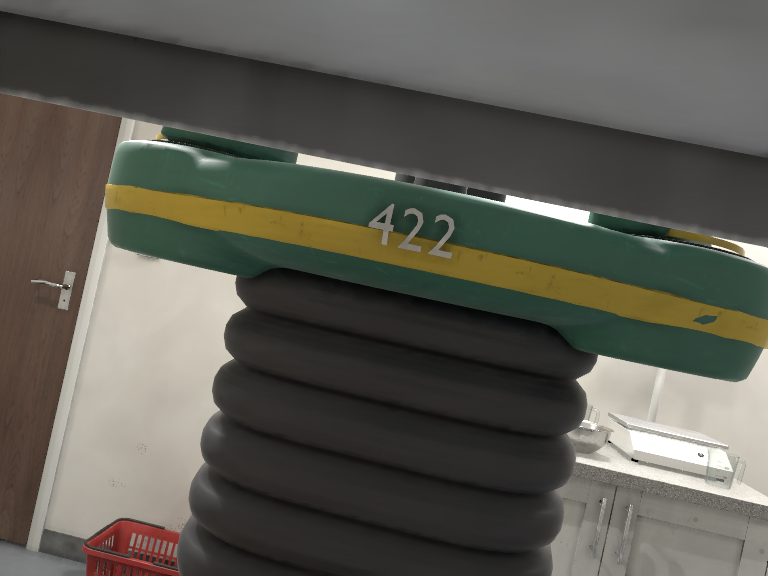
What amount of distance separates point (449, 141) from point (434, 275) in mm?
239

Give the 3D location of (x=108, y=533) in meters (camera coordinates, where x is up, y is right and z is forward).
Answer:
(-0.871, -0.978, 2.374)

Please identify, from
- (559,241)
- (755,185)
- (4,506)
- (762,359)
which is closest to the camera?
(755,185)

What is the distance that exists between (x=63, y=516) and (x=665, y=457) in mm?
2193

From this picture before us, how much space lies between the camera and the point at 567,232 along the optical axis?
1.427ft

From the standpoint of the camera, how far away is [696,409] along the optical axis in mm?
2426

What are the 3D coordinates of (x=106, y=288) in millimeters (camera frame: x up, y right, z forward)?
(-2, -1078, 2598)

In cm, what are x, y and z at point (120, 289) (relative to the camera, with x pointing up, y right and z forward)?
(-0.6, -102.2, 259.4)

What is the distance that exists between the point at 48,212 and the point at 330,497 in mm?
2505

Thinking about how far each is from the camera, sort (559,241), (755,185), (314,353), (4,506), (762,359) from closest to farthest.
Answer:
(755,185) < (559,241) < (314,353) < (762,359) < (4,506)

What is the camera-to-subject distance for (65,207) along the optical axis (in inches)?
103.38

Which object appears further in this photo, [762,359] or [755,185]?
[762,359]

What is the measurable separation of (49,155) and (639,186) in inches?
111.97

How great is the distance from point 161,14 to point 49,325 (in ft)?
8.954

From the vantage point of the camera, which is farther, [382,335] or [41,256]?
[41,256]

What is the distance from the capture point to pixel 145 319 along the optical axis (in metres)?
2.583

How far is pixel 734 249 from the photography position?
1.663 ft

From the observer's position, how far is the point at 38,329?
261.9cm

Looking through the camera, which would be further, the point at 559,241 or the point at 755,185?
the point at 559,241

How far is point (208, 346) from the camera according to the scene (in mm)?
2562

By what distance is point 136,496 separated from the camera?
2.564 metres

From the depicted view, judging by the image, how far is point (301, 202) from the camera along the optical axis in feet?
1.475
